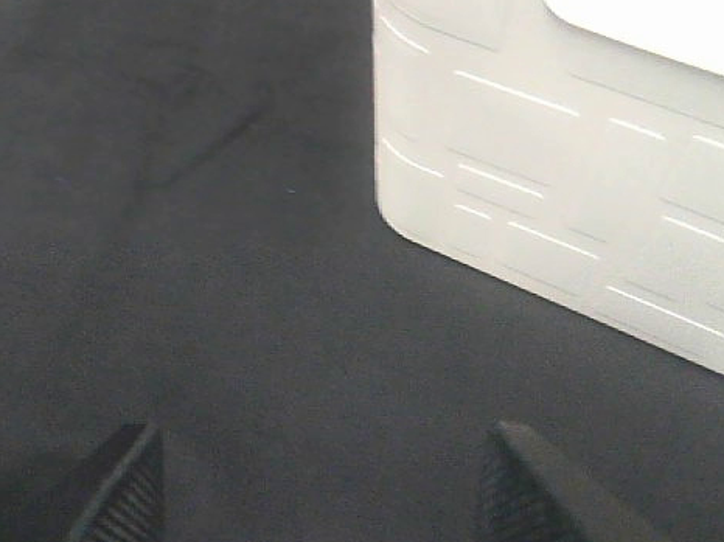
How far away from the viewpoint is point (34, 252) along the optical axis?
0.40m

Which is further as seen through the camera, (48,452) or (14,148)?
(14,148)

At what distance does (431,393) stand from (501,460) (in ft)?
0.85

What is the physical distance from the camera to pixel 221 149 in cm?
44.3

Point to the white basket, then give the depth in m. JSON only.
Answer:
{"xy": [569, 149], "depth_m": 0.289}

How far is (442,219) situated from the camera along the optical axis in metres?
0.37

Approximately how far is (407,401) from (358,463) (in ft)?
0.13

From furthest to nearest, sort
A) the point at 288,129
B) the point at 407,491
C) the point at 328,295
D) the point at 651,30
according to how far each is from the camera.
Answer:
the point at 288,129
the point at 328,295
the point at 407,491
the point at 651,30

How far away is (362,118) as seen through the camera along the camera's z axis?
0.46m

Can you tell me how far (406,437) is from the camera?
1.163 feet

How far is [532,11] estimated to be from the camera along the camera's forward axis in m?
0.24

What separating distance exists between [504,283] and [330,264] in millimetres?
90

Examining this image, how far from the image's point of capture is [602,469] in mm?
351

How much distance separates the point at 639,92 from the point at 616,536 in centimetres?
19.5

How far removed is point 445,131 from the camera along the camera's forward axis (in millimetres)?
317

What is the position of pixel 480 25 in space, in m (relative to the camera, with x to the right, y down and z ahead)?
(0.039, -0.081, 0.261)

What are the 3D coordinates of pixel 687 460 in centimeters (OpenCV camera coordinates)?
(14.4, 8.4, 35.5)
